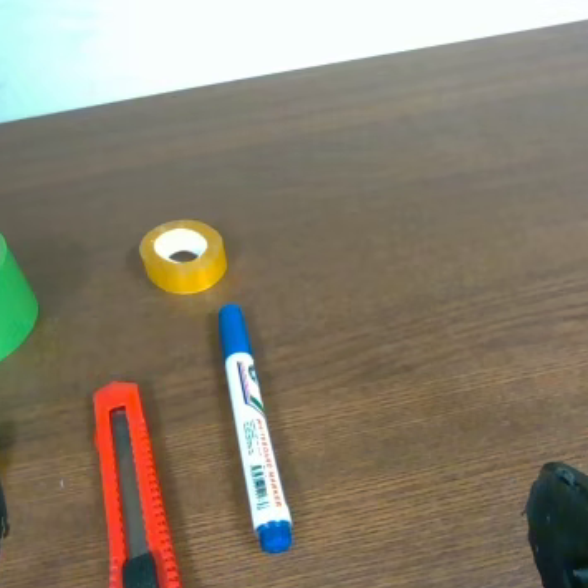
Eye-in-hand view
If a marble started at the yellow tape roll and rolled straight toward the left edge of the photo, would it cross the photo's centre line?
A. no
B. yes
A
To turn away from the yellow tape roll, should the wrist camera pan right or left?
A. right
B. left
A
